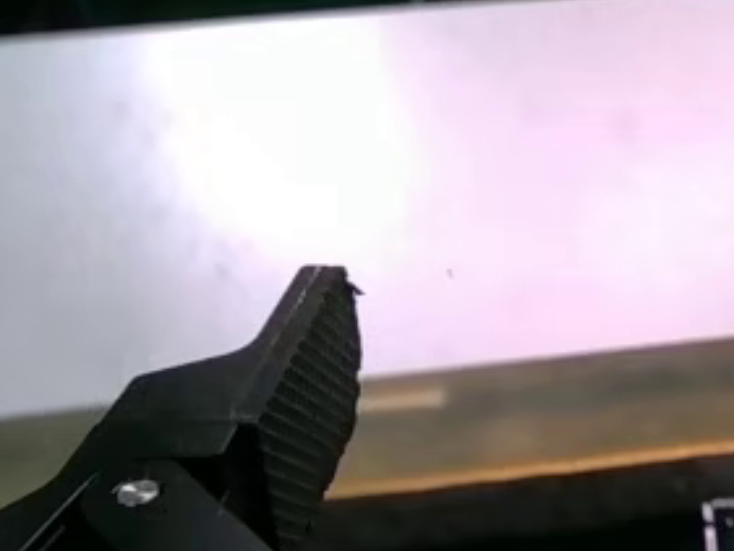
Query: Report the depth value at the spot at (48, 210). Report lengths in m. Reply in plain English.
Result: Close to 0.520 m.
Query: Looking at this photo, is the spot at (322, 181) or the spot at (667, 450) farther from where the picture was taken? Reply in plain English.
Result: It's the spot at (322, 181).
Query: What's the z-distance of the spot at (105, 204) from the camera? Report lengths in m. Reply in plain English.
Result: I'd say 0.515 m.
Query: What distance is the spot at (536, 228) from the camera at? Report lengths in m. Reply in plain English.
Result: The depth is 0.454 m.
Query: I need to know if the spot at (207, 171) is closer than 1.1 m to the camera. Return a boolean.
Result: True
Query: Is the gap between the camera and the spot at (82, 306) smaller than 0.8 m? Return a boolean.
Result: True
